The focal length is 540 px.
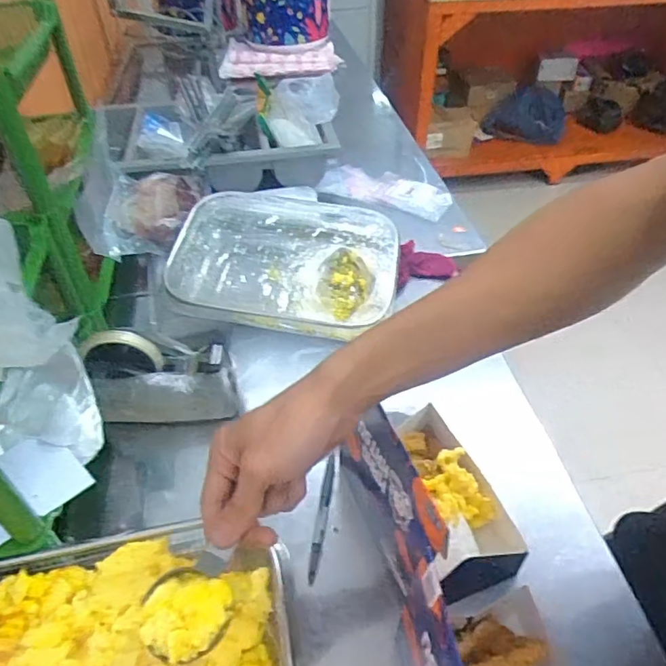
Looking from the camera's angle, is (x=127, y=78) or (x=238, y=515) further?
(x=127, y=78)

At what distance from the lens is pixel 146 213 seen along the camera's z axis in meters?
0.81

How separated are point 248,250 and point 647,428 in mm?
535

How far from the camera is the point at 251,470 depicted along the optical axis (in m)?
0.35

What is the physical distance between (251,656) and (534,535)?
0.29 m

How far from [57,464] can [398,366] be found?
1.213 feet

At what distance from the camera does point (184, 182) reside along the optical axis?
0.92m

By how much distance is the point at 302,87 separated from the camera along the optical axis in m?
1.01

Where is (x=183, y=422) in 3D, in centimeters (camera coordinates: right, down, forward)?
(-17.8, 10.6, 64.3)

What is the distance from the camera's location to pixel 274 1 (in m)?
1.55

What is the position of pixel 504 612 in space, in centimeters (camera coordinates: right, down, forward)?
(15.2, 24.8, 47.7)

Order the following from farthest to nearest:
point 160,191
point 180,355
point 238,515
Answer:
point 160,191 → point 180,355 → point 238,515

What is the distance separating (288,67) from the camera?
1.56 m

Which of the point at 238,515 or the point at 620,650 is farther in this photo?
the point at 620,650

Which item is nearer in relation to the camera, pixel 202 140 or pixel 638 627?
pixel 638 627

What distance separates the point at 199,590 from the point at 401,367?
0.20m

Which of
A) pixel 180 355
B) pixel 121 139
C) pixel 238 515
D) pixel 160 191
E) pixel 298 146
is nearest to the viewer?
pixel 238 515

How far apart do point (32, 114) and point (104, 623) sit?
700 millimetres

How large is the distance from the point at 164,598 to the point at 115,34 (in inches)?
65.12

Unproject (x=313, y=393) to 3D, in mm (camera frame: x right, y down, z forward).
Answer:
(-13, 40, 360)

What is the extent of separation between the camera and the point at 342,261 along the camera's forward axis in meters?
0.78

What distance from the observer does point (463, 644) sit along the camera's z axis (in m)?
0.42

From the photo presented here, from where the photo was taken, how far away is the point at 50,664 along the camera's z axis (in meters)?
0.42
